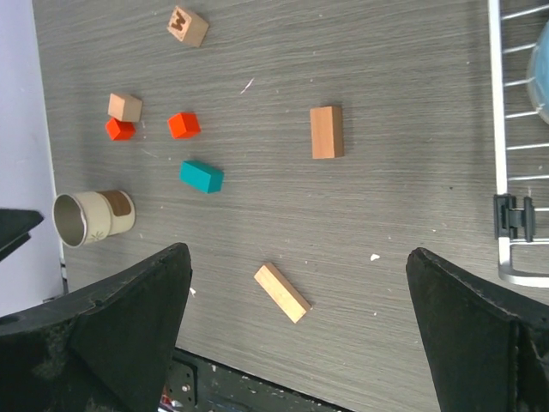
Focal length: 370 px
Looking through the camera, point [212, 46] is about 453 mm away.
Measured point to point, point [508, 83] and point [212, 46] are 325 mm apart.
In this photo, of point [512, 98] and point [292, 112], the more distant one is point [292, 112].
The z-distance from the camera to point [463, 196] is 325 mm.
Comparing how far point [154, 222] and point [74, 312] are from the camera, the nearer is point [74, 312].
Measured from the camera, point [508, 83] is 289 mm away.
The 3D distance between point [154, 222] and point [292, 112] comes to 277 mm.
